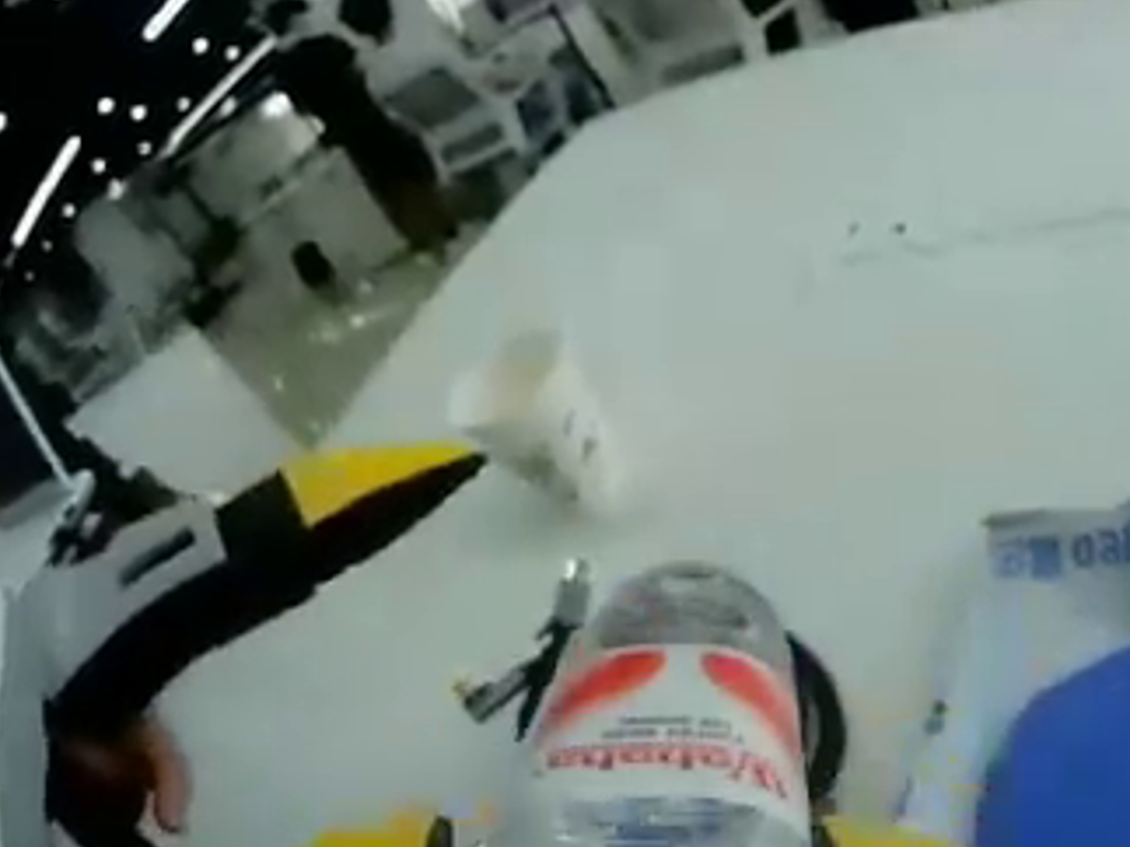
Give your best guess for how wide the paper cup is. [centimetres]
6
I'd like the real length of the paper cup, please. [centimetres]
10
